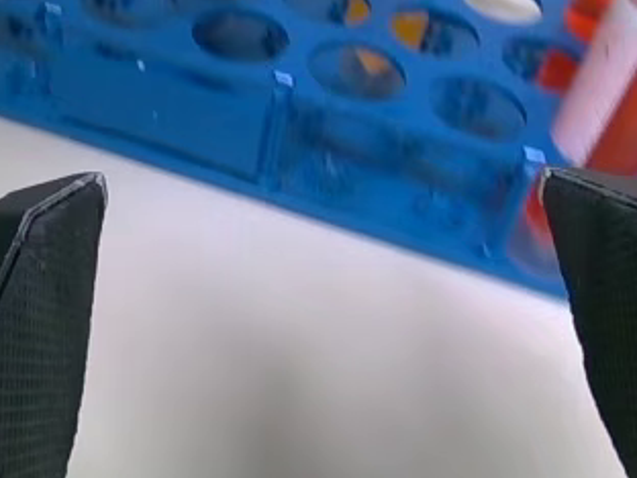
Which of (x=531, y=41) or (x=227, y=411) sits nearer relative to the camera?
(x=227, y=411)

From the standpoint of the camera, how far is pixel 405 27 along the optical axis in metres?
0.254

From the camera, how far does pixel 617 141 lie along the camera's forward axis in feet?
0.662

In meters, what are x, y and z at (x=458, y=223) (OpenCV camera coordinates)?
(0.041, -0.005, 0.242)

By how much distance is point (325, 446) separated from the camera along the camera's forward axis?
18.6cm

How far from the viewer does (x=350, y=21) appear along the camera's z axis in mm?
258

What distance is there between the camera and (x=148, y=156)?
239 millimetres

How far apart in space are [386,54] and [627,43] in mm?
68

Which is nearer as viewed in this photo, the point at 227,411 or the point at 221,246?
the point at 227,411

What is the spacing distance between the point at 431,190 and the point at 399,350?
0.061 meters

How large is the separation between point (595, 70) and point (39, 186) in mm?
150

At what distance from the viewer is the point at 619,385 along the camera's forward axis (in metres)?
0.088

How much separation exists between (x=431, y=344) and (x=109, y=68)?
0.115 m

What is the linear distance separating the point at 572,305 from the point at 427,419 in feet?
0.336

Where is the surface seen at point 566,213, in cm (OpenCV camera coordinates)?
(3.0, -0.3, 9.9)

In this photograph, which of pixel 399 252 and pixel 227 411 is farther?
pixel 399 252

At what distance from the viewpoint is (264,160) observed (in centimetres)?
22.9

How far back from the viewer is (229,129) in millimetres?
225

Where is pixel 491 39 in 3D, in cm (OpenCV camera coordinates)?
(5.2, -6.0, 24.4)

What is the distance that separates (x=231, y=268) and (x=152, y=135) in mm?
48

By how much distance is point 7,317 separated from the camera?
6.9 centimetres
